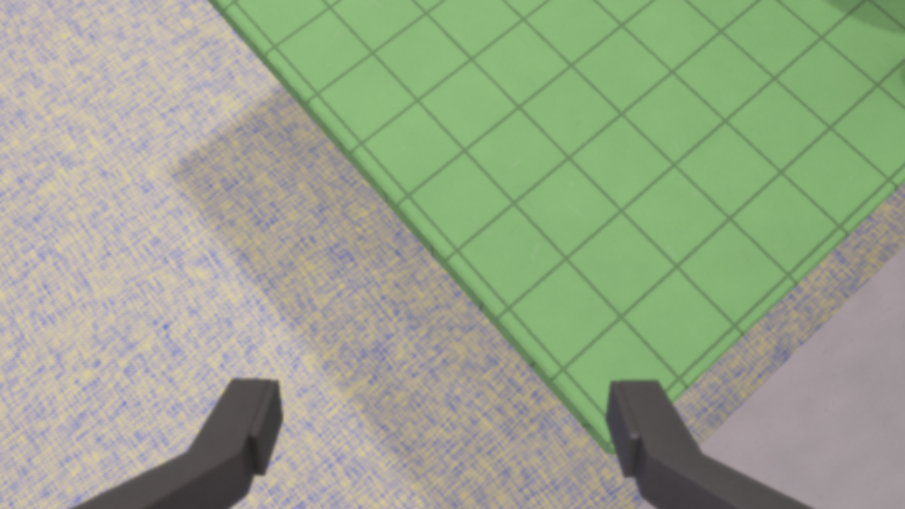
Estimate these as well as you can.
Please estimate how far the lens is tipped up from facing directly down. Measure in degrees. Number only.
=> 15
